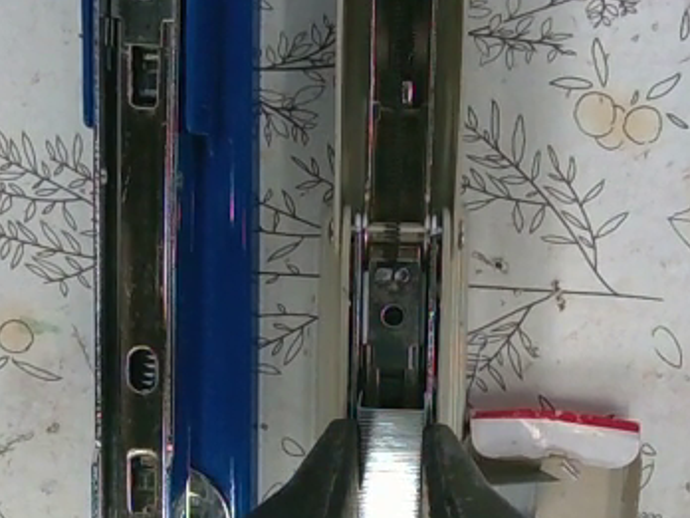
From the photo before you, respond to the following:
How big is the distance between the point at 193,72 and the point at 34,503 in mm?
112

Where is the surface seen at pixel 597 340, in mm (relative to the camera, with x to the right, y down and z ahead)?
(58, 18, 173)

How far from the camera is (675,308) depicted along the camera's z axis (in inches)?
6.71

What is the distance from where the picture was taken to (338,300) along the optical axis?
150mm

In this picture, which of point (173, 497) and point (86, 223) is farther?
point (86, 223)

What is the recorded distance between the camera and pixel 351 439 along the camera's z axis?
131 mm

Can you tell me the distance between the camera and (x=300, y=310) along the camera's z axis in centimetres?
17.8

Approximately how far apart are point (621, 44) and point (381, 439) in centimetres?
9.7

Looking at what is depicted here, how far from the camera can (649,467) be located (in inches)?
6.86

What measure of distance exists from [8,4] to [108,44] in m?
0.04

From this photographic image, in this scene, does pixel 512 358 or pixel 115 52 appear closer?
pixel 115 52

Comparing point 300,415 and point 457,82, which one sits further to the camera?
point 300,415

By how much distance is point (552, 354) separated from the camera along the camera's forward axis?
0.570 ft

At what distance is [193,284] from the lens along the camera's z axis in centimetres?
15.9

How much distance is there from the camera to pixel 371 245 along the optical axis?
146 millimetres

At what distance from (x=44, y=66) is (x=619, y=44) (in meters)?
0.12

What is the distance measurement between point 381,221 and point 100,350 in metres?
0.06

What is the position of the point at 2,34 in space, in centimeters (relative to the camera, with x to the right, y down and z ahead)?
(-7.3, -4.8, 17.8)

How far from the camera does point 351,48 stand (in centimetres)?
14.5

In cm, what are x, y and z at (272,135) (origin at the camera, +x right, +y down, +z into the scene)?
(-1.5, -2.6, 17.5)

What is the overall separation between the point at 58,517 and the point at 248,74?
114 millimetres
